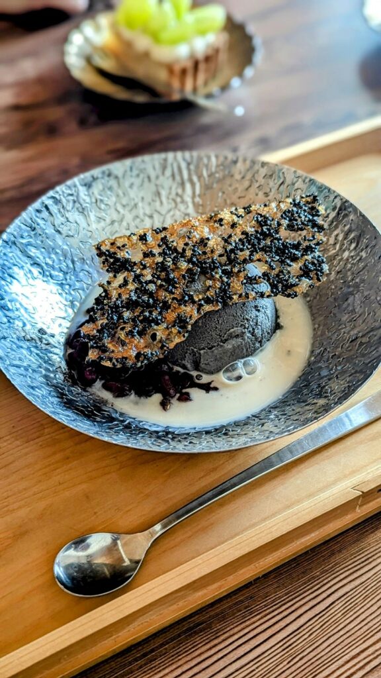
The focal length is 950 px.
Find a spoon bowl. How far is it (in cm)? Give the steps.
Position in the image: (100, 562)
Endpoints: (55, 578), (151, 542)
Span in pixels = √((151 − 55)² + (578 − 542)²) = 103 px
True span ≈ 4.3 cm
Distance = focal length × true span / span in pixels = 950 × 4.3 / 103 = 39.7 cm
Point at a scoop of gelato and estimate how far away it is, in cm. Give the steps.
Position in the image: (227, 334)
Endpoints: (172, 364), (274, 304)
Span in pixels = √((274 − 172)² + (364 − 304)²) = 118 px
True span ≈ 5.6 cm
Distance = focal length × true span / span in pixels = 950 × 5.6 / 118 = 45.1 cm
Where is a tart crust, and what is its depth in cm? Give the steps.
Position in the image: (172, 71)
Endpoints: (104, 46), (219, 69)
Span in pixels = √((219 − 104)² + (69 − 46)²) = 117 px
True span ≈ 8.2 cm
Distance = focal length × true span / span in pixels = 950 × 8.2 / 117 = 66.6 cm
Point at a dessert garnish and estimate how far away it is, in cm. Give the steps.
Position in the image: (196, 277)
Endpoints: (81, 330), (323, 214)
Span in pixels = √((323 − 81)² + (330 − 214)²) = 268 px
True span ≈ 12.4 cm
Distance = focal length × true span / span in pixels = 950 × 12.4 / 268 = 44.0 cm
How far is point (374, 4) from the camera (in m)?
0.757
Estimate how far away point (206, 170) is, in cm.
51.8
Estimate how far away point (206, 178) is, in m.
0.519
